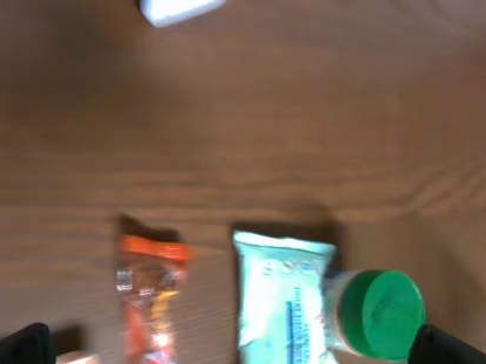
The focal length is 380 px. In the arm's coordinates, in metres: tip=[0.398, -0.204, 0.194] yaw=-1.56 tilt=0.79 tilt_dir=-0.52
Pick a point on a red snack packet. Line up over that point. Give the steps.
Red snack packet: pixel (151, 273)
Spot straight below the gripper: (98, 307)
Offset right in the picture ≈ 0.028 m
Offset up in the picture ≈ 0.024 m
Picture right, in the arm's axes = (cos(yaw), sin(yaw)) = (cos(-1.56), sin(-1.56)) = (0.011, -1.000)
Picture up, in the arm's axes = (-sin(yaw), cos(yaw)) = (1.000, 0.011)
Move = offset right × picture right + offset up × picture up = 0.028 × (0.011, -1.000) + 0.024 × (1.000, 0.011) = (0.024, -0.028) m
Target = tip + move = (0.398, -0.204) + (0.024, -0.028) = (0.422, -0.232) m
Distance to move = √(0.024² + (-0.028)²) = 0.037 m
Already lined up (within 0.02 m)? 0.037 ≥ 0.02, so no
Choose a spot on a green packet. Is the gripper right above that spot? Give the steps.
Green packet: pixel (289, 363)
Spot straight below the gripper: (98, 307)
Offset right in the picture ≈ 0.141 m
Offset up in the picture ≈ -0.043 m
Picture right, in the arm's axes = (cos(yaw), sin(yaw)) = (cos(-1.56), sin(-1.56)) = (0.011, -1.000)
Picture up, in the arm's axes = (-sin(yaw), cos(yaw)) = (1.000, 0.011)
Move = offset right × picture right + offset up × picture up = 0.141 × (0.011, -1.000) + (-0.043) × (1.000, 0.011) = (-0.041, -0.141) m
Target = tip + move = (0.398, -0.204) + (-0.041, -0.141) = (0.357, -0.345) m
Distance to move = √((-0.041)² + (-0.141)²) = 0.147 m
Lined up (within 0.02 m)? 0.147 ≥ 0.02, so no
